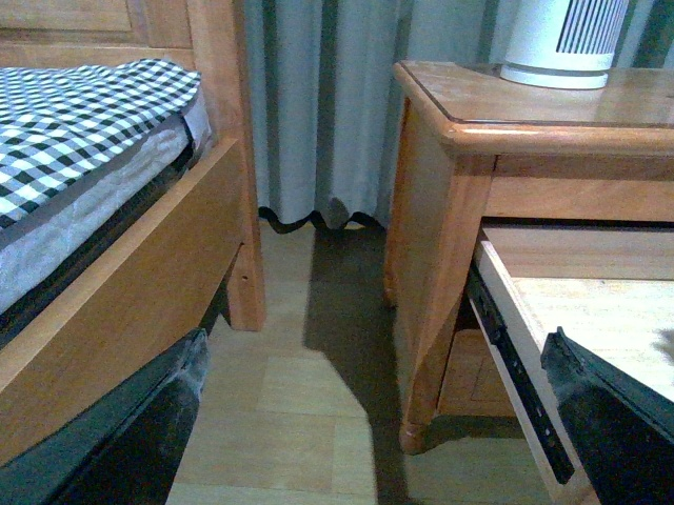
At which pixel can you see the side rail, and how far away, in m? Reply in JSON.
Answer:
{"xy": [516, 359], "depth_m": 0.325}

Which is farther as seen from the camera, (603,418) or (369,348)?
(369,348)

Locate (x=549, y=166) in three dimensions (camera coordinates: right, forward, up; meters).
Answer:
(0.189, 0.372, 0.082)

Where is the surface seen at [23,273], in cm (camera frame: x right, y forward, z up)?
(-19.7, 26.2, -0.9)

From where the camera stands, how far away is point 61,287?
300 mm

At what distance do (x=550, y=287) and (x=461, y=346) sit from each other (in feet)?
0.526

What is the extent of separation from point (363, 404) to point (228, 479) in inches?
9.20

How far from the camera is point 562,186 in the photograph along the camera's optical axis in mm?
384

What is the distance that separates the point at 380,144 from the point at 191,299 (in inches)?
28.65

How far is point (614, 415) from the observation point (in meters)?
0.079

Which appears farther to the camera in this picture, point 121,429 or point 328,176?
point 328,176

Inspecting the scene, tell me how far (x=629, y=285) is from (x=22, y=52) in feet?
2.534

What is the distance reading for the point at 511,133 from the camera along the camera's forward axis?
34.5 cm

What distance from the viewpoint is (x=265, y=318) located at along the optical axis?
0.868 m

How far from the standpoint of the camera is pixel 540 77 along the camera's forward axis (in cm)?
52.1

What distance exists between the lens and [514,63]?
54.4 cm

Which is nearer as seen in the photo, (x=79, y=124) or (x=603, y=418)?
(x=603, y=418)

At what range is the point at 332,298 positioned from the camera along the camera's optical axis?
3.072 ft
